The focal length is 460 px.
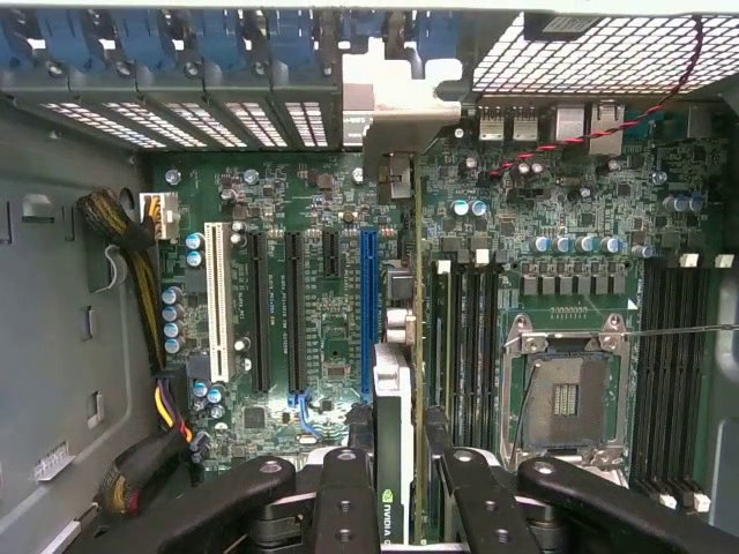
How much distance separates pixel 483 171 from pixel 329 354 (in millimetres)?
131

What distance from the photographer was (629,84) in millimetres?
201

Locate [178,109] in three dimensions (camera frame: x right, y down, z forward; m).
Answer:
(-0.067, -0.062, 0.160)

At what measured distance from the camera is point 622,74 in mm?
187

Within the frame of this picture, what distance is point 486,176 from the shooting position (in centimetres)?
23.7

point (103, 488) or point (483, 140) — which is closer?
point (103, 488)

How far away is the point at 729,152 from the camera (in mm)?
256

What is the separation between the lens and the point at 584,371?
265 millimetres

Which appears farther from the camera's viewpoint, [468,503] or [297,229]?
[297,229]

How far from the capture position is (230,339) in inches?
9.74

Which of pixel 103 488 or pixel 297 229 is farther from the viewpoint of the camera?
pixel 297 229

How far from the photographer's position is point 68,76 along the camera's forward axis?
0.14 metres

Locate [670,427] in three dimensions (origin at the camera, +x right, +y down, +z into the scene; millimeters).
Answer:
(183, 88, 273)

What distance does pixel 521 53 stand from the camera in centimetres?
16.4

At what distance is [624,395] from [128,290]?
0.933 feet

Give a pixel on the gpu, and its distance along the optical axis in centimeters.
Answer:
(393, 404), 13.3 centimeters

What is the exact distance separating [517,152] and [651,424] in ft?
0.60

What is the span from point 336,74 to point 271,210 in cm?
12.0
